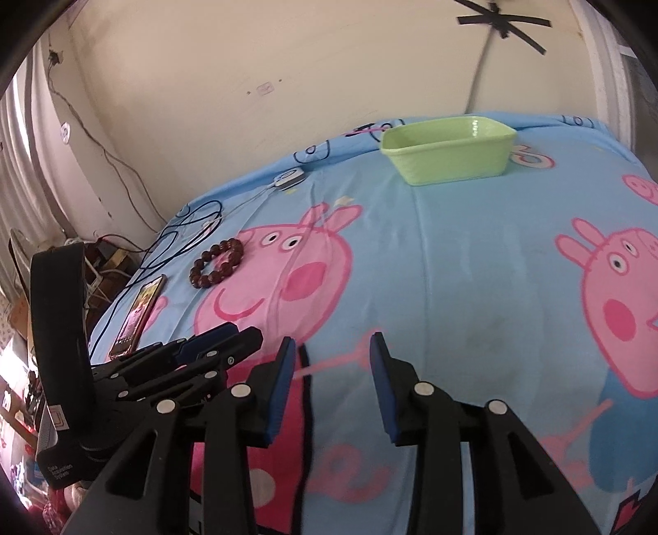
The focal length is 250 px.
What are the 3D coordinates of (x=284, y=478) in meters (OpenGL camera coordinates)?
(-0.027, -0.112, -0.110)

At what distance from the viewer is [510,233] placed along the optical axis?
0.171 meters

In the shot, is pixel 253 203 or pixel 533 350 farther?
pixel 253 203

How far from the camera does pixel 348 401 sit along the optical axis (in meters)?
0.133

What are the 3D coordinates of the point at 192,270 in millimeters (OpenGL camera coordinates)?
(-196, 15, -319)

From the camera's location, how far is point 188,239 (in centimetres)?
48.5

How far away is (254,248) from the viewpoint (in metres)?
0.312

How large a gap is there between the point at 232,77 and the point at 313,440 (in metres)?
0.628

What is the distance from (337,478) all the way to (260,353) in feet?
0.361

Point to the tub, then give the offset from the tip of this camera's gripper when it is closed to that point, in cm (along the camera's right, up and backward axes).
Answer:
(448,150), offset (12.5, 17.7, -9.5)

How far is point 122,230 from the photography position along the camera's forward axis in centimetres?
59.4

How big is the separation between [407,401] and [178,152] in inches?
29.44

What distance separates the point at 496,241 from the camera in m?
0.171

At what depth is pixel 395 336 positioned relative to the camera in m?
0.153

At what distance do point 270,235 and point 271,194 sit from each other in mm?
173

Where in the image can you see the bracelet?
(216, 263)

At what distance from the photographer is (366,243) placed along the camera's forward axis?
0.763 feet

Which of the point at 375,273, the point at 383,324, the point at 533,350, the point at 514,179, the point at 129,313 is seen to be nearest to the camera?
the point at 533,350

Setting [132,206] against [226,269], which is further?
[132,206]
